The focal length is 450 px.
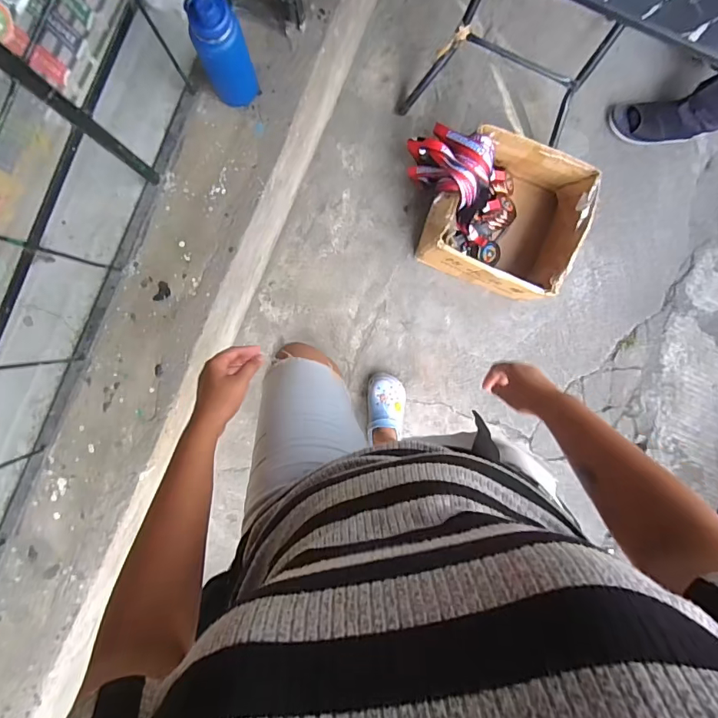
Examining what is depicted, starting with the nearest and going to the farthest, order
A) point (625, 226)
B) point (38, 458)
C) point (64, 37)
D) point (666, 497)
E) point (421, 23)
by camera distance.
point (666, 497) < point (64, 37) < point (38, 458) < point (421, 23) < point (625, 226)

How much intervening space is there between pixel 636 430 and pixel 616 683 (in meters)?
1.52

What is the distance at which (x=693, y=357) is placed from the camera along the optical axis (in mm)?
1478

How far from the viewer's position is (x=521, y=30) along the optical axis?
1283 millimetres

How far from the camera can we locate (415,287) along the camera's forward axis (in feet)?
4.40

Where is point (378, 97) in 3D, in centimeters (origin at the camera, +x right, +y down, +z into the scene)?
(5.6, -76.8, 127.4)

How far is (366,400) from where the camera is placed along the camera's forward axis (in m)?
1.35

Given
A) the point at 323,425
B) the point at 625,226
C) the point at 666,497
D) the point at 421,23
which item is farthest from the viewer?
the point at 625,226

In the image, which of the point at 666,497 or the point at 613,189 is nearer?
the point at 666,497

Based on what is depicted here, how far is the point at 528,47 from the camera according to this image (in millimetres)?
1310

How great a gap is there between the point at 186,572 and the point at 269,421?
26.3 centimetres

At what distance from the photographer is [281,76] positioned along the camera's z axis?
0.93 metres

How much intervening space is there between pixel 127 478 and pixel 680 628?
1.00 meters

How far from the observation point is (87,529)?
38.52 inches

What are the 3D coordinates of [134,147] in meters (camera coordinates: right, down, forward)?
(-0.473, -0.446, 0.901)

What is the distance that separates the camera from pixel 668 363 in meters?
1.47

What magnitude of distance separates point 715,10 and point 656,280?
933 mm

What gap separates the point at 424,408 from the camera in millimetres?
1386

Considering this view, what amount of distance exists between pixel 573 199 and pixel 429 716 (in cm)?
126.6

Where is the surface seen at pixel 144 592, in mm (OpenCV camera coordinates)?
(-187, 200, 404)

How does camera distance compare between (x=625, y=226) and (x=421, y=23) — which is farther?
(x=625, y=226)

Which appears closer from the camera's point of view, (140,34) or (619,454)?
(619,454)

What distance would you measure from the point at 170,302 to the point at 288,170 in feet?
1.35
